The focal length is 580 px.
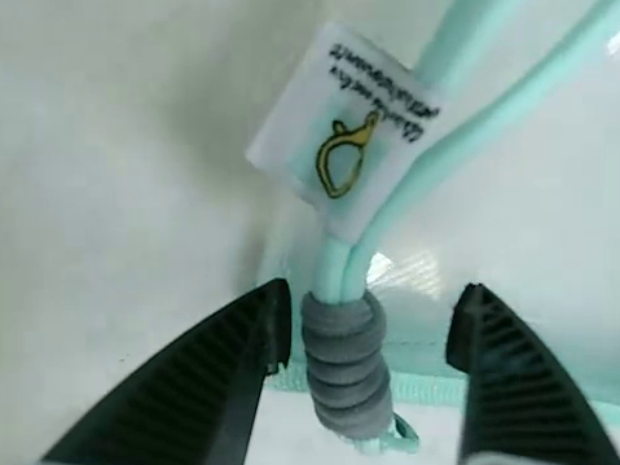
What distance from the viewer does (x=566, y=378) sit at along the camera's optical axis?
0.096m

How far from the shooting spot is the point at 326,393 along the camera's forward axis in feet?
0.410

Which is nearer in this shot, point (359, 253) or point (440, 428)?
point (359, 253)

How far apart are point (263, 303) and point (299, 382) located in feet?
0.158

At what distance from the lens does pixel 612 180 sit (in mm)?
146

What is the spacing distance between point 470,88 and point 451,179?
2.2 cm

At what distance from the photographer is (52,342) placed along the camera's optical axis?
16.1 cm

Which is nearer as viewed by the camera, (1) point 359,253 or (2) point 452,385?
(1) point 359,253

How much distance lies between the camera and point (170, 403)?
3.71 inches

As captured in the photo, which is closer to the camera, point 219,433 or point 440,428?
point 219,433

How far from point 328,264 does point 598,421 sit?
5.6cm

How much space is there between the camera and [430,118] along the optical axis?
104mm

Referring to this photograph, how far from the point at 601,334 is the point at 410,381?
0.182 feet

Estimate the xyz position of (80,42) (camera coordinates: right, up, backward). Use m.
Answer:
(-0.051, 0.043, -0.133)

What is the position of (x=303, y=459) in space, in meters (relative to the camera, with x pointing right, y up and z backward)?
(-0.002, -0.069, -0.178)

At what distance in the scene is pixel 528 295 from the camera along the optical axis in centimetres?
15.8

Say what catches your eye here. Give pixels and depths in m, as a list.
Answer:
- pouch (572, 176): 0.146 m

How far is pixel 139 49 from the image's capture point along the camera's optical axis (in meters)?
0.134
